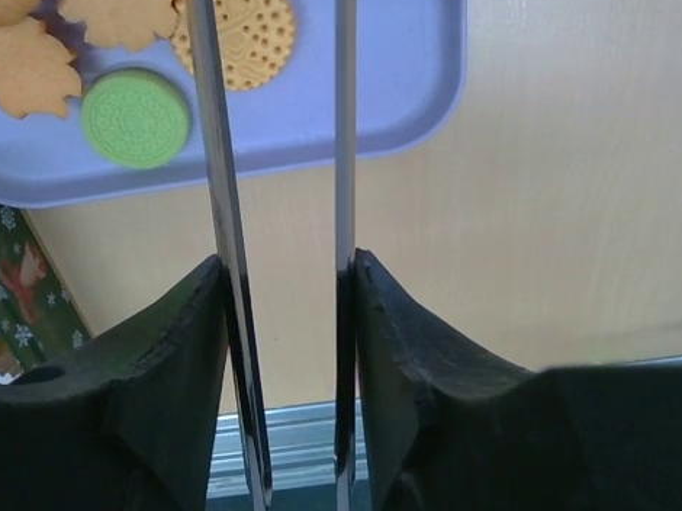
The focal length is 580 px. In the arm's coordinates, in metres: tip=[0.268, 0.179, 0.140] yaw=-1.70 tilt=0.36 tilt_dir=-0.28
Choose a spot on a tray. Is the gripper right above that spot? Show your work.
Tray: pixel (34, 161)
Spot straight below the gripper: (284, 109)
Error right in the image ≈ -0.110 m
Error up in the image ≈ -0.021 m
Image right, in the arm's axes = (cos(yaw), sin(yaw)) = (cos(-1.70), sin(-1.70)) = (-0.129, -0.992)
Image up, in the arm's axes = (-sin(yaw), cos(yaw)) = (0.992, -0.129)
Move = error right × image right + error up × image up = -0.110 × (-0.129, -0.992) + (-0.021) × (0.992, -0.129) = (-0.007, 0.112) m
Target = tip + move = (0.268, 0.179) + (-0.007, 0.112) = (0.261, 0.291) m
Distance to move = √((-0.007)² + 0.112²) = 0.112 m
Lined up (within 0.02 m)? 0.112 ≥ 0.02, so no
